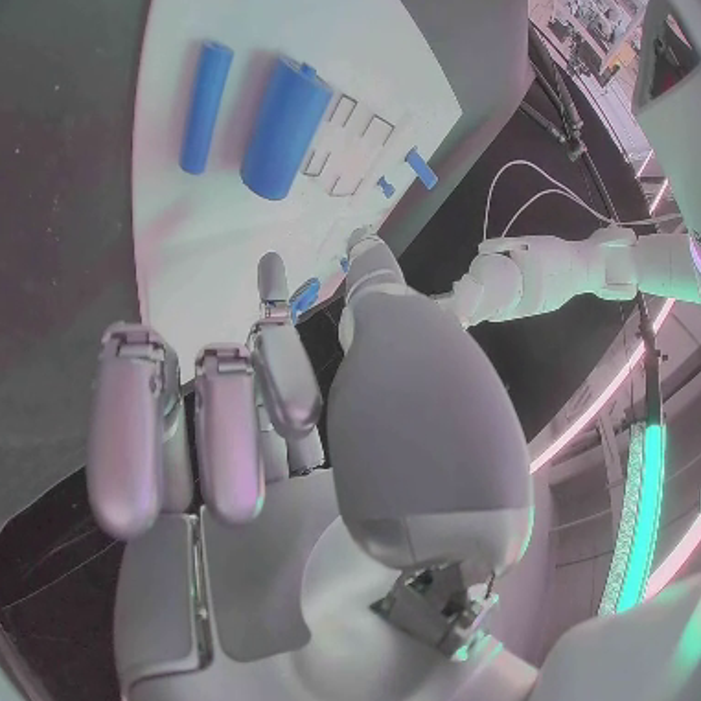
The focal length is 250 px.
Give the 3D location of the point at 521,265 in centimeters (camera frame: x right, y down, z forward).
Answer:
(28.0, -10.4, 34.3)

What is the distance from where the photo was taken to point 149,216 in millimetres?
100

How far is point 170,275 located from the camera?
146 mm

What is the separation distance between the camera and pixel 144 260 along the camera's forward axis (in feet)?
0.385

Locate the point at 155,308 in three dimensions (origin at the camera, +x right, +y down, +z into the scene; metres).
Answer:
(-0.152, -0.024, 0.156)

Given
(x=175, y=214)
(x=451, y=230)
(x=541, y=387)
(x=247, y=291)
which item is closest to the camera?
(x=175, y=214)

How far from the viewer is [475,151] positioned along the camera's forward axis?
19.36 inches

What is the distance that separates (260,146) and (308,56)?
5.1 centimetres

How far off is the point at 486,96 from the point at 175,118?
1.454ft

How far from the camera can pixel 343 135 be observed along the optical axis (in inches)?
5.91

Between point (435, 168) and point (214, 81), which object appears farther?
point (435, 168)

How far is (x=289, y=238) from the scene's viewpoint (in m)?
0.232

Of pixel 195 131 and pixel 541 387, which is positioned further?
pixel 541 387

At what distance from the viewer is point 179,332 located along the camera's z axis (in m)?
0.205

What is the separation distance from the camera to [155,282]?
5.43 inches

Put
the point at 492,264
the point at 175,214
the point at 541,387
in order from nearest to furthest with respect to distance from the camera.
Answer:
the point at 175,214, the point at 492,264, the point at 541,387

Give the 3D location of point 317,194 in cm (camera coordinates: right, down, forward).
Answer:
(-2.9, -11.5, 20.8)

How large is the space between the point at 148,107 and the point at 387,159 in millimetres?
235

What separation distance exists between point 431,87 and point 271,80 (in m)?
0.187

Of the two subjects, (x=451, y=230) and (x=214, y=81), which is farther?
(x=451, y=230)

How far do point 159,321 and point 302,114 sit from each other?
0.566 ft

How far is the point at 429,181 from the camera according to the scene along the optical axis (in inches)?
9.96

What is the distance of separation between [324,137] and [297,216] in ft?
0.260
